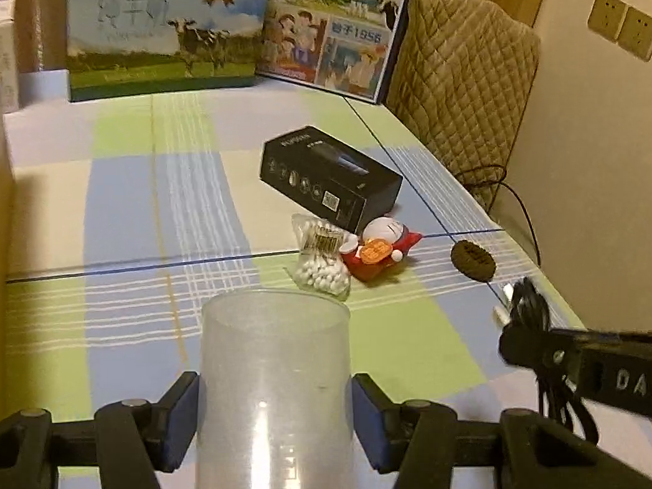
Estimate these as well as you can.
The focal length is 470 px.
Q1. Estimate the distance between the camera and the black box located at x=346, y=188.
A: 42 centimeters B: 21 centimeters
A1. A

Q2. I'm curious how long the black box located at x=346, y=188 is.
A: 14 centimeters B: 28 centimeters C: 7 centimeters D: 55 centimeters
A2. A

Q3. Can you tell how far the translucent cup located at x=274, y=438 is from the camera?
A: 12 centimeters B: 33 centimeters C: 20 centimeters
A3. A

